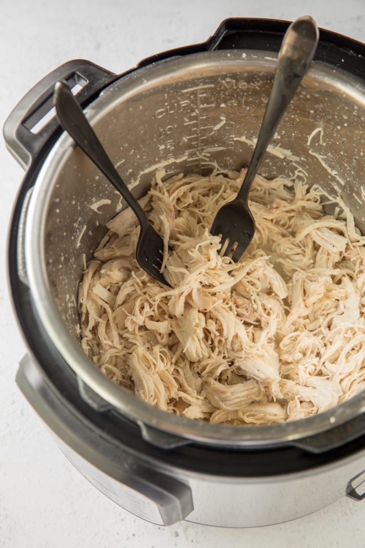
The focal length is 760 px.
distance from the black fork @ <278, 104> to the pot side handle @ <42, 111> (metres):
0.149
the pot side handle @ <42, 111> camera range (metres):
0.483
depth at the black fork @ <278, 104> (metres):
0.477
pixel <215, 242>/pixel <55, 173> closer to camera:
pixel <55, 173>
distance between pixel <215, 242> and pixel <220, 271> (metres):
0.022
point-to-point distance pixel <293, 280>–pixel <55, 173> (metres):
0.195
